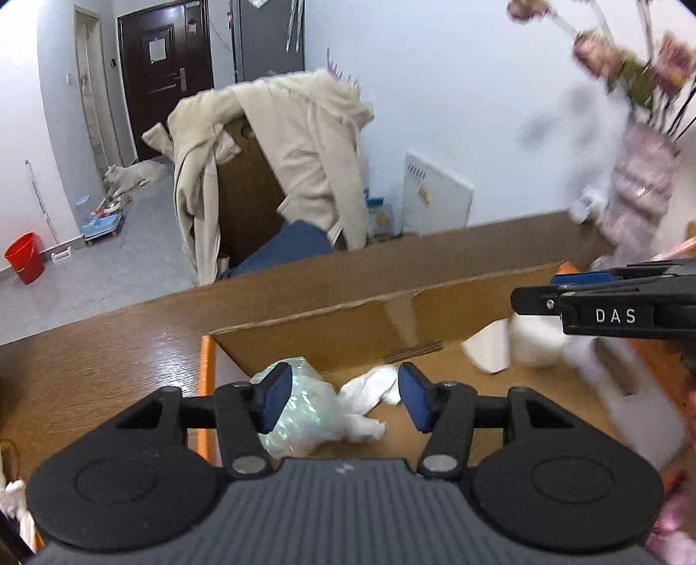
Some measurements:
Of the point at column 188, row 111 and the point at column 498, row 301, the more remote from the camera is the point at column 188, row 111.
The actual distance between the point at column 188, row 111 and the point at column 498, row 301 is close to 78.0 cm.
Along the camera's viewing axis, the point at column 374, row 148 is 154.5 cm out.
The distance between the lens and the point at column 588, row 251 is 42.4 cm.
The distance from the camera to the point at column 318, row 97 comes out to 72.4 cm.
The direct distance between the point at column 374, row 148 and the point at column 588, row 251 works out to 130.8 cm.
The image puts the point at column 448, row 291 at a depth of 25.6 cm.
